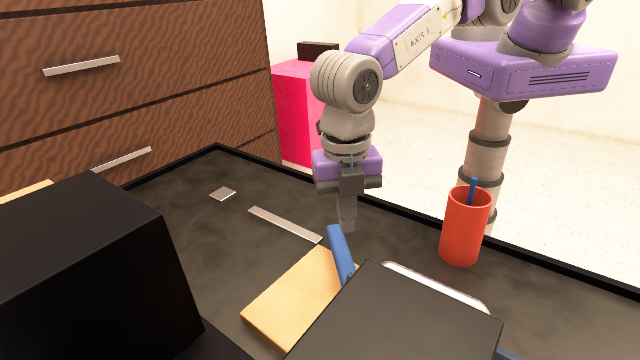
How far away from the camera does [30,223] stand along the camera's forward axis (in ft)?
1.004

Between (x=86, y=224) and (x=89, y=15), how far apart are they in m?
1.294

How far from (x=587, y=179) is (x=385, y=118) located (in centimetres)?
180.0

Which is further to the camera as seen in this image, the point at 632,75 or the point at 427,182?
the point at 632,75

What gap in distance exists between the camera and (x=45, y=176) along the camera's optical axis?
1251 mm

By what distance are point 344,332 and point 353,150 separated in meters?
0.287

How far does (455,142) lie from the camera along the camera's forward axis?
2949 mm

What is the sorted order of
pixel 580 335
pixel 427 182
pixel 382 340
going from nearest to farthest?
pixel 382 340 < pixel 580 335 < pixel 427 182

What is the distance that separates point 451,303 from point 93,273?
27.6cm

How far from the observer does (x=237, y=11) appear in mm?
1718

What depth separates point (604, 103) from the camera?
276.7 cm

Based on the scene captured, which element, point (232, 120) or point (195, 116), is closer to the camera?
point (195, 116)

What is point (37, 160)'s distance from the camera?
47.95 inches

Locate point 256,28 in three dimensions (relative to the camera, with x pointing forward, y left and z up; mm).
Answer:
(1846, 355, 846)

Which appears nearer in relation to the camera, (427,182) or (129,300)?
(129,300)

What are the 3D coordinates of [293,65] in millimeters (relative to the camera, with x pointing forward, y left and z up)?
(2652, 213, 919)

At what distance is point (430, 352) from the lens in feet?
0.505

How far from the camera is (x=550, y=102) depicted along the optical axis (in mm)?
2991

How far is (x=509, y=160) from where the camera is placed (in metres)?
2.629

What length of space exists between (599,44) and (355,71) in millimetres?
3275

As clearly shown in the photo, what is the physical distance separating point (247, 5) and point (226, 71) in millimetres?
366

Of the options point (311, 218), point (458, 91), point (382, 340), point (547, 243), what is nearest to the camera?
point (382, 340)

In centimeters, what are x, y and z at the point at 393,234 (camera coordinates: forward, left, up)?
(67.1, -14.9, -11.1)
